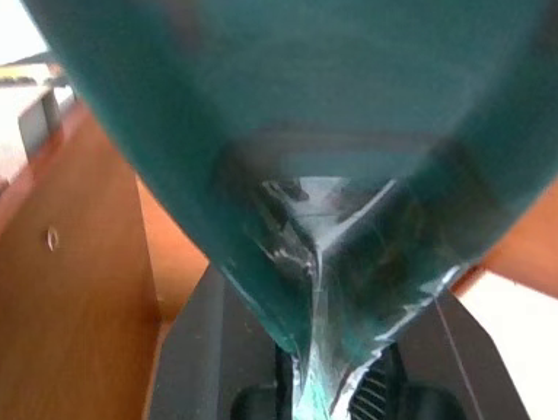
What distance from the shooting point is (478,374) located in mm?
67

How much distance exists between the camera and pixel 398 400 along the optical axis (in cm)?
6.7

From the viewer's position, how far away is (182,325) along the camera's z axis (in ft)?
0.23

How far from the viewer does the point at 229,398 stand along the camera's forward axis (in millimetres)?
62

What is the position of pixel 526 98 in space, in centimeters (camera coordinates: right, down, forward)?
(2.4, -1.1, 5.7)

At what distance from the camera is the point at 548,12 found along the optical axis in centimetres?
5.2

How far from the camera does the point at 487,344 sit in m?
0.07

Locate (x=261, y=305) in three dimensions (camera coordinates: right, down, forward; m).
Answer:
(-0.002, 0.010, 0.062)

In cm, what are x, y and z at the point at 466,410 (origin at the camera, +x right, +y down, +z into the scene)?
(2.0, 2.1, 6.3)

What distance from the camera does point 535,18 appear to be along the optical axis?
5.3 cm

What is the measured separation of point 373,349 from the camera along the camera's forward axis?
6.2cm

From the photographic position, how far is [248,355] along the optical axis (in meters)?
0.07
